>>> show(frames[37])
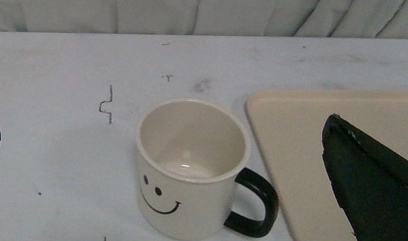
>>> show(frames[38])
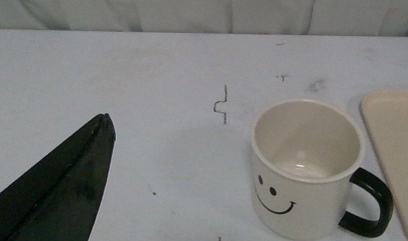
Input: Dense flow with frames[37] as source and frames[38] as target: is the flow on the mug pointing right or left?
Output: right
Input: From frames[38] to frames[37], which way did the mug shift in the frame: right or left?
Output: left
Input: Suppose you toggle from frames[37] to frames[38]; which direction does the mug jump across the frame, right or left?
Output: right
